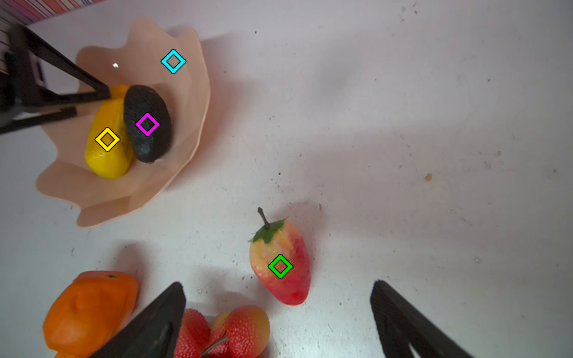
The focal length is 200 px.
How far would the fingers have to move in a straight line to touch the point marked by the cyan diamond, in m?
0.311
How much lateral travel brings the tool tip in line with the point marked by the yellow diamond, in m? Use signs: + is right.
-0.206
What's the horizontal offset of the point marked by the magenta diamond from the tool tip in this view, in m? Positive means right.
-0.161
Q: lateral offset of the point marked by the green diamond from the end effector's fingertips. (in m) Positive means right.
+0.006
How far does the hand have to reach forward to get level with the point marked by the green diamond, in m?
0.059
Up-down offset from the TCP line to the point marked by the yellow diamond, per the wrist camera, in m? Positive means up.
+0.015
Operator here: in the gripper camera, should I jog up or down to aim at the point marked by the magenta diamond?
up
